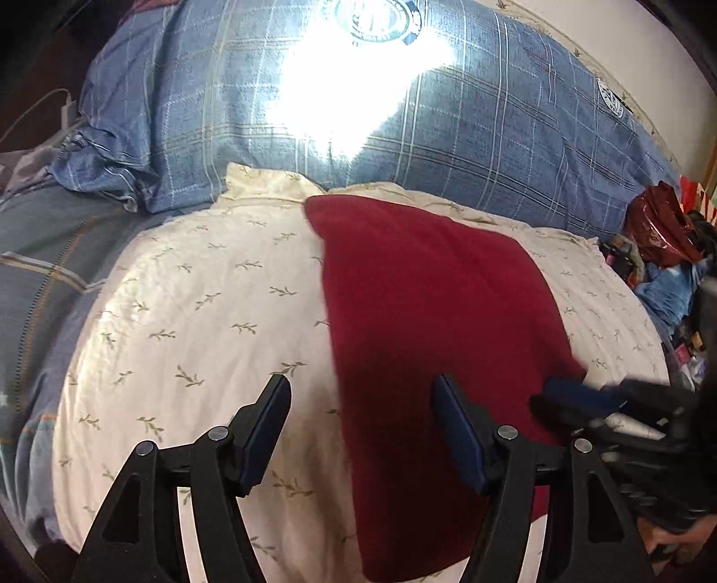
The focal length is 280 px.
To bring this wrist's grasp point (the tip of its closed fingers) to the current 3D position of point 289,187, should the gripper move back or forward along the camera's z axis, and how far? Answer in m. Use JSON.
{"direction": "forward", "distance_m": 0.260}

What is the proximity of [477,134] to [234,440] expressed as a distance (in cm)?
53.3

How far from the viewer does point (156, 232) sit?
29.0 centimetres

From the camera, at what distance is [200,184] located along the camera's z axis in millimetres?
377

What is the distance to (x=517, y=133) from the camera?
395mm

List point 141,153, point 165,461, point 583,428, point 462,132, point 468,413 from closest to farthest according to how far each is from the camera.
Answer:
point 165,461 → point 468,413 → point 583,428 → point 141,153 → point 462,132

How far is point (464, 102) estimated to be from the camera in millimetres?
363

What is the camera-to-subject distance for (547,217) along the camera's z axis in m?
0.499

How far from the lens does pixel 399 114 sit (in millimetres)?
375

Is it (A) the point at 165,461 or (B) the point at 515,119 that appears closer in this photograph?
(A) the point at 165,461

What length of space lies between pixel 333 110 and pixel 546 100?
446mm

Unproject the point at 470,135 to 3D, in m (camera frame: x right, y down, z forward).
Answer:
(0.196, -0.298, 0.396)

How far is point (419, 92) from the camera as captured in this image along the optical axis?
0.353 m

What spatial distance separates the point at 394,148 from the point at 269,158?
0.667 ft

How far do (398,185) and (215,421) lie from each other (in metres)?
0.443

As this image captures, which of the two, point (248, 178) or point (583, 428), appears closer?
point (583, 428)

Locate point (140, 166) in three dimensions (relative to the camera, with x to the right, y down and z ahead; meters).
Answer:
(-0.343, -0.218, 0.296)

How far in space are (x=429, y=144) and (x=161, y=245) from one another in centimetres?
43.4

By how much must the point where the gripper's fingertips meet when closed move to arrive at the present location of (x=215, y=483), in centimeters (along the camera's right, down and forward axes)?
(-3.6, 1.1, -7.7)

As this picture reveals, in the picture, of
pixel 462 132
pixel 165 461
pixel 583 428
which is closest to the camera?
pixel 165 461

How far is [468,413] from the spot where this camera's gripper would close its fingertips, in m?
0.059

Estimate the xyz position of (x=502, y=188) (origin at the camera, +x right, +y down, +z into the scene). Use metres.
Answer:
(0.277, -0.225, 0.452)

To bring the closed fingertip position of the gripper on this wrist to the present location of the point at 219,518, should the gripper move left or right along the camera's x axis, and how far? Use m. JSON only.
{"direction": "left", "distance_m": 0.031}

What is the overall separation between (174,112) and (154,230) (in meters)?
0.209

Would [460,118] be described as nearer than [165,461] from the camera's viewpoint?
No

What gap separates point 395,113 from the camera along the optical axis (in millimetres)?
374

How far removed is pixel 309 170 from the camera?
1.339 feet
